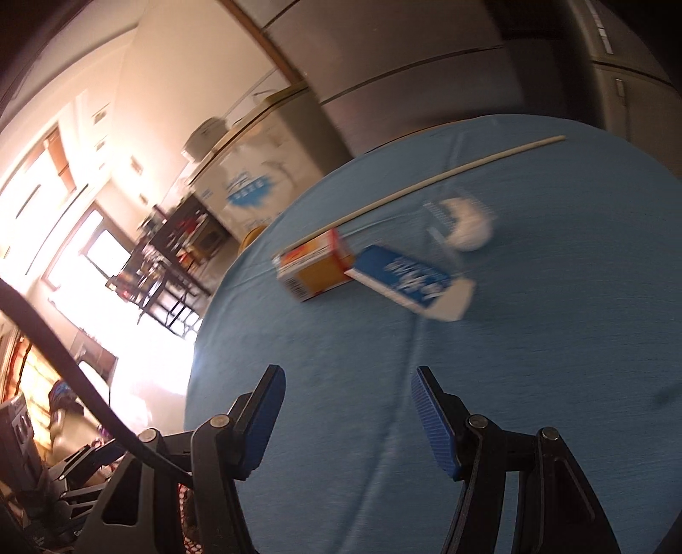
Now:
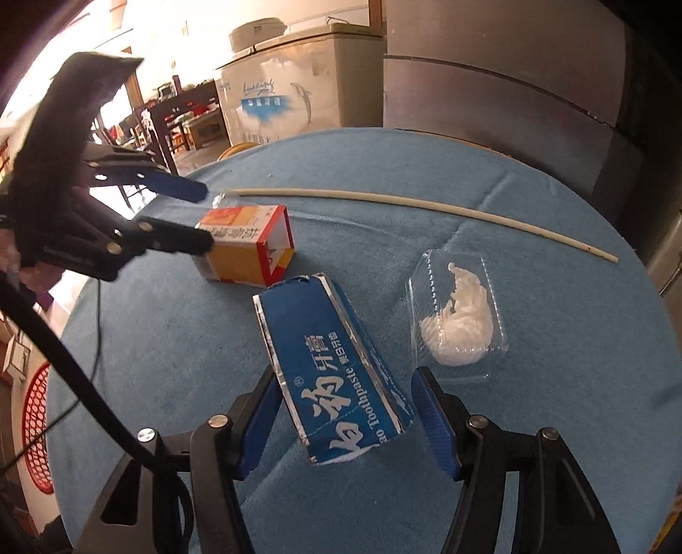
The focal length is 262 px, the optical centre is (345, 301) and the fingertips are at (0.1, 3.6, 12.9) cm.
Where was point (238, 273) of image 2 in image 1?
[325, 280]
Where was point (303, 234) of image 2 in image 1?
[352, 244]
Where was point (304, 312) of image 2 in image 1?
[382, 259]
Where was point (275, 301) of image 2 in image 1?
[363, 263]
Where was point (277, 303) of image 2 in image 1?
[365, 263]
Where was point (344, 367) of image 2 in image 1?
[413, 265]
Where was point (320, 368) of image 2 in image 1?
[400, 274]
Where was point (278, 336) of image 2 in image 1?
[376, 274]
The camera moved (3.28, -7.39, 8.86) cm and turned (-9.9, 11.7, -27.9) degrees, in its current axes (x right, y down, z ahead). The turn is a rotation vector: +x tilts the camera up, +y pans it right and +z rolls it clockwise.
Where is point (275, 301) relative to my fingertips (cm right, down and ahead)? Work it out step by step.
Match in image 1: (363, 263)
Lens distortion: small
Corrected for the turn = (363, 263) rotated by (9.9, -11.7, 27.9) degrees = (338, 217)
Shift in y = 217 - 301 = -84 px
Pixels from centre = 217 - 301 = -84 px
Depth = (focal length * move down - pixels from centre * move ahead) / shift = (262 * (-7.39) - (-84) * 8.86) / (-84) = (-1936.18 - (-744.24)) / (-84) = -1191.94 / (-84) = 14.2 cm
Right of the camera = (x - centre x) * depth / focal length = (275 - 345) * 14.2 / 262 = -3.8 cm
Down from the camera = (y - centre y) * depth / focal length = (301 - 301) * 14.2 / 262 = 0.0 cm
Offset = (right, down, depth) - fingertips = (-3.8, 0.0, 14.2) - (0.1, 3.6, 12.9) = (-3.9, -3.6, 1.3) cm
Is that point where the fingertips would close? no
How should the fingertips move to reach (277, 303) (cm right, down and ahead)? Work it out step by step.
Match in image 1: (365, 263)
Lens distortion: small
Corrected for the turn = (365, 263) rotated by (9.9, -11.7, 27.9) degrees = (340, 218)
Shift in y = 218 - 303 = -85 px
Pixels from centre = 218 - 301 = -83 px
Depth = (focal length * move down - pixels from centre * move ahead) / shift = (262 * (-7.39) - (-83) * 8.86) / (-85) = (-1936.18 - (-735.38)) / (-85) = -1200.8 / (-85) = 14.1 cm
Right of the camera = (x - centre x) * depth / focal length = (277 - 345) * 14.1 / 262 = -3.7 cm
Down from the camera = (y - centre y) * depth / focal length = (303 - 301) * 14.1 / 262 = 0.1 cm
Offset = (right, down, depth) - fingertips = (-3.7, 0.1, 14.1) - (0.1, 3.6, 12.9) = (-3.8, -3.5, 1.2) cm
Is that point where the fingertips would close? no
